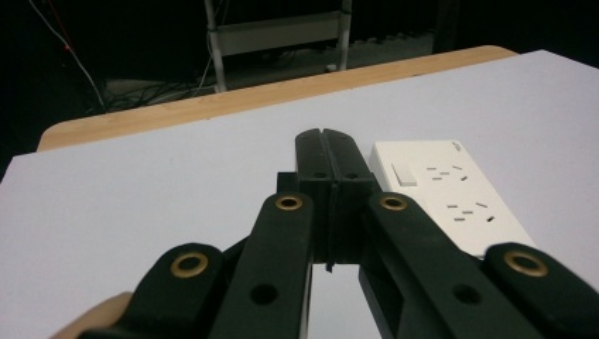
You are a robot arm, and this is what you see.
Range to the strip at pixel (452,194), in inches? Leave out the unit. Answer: 9.9
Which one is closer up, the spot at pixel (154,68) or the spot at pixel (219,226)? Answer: spot at pixel (219,226)
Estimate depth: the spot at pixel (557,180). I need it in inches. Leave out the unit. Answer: 11.8
